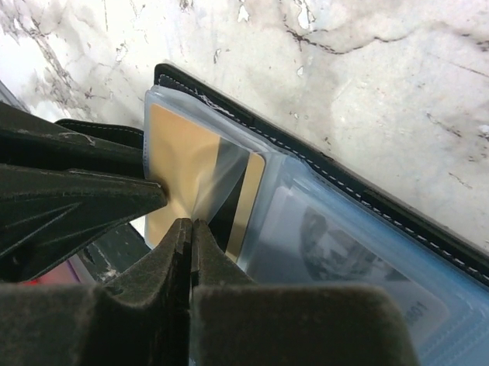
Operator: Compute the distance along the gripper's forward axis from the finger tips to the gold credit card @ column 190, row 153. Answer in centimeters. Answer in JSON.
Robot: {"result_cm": 1.7}
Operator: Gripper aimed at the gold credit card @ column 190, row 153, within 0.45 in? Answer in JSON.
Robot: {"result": false}
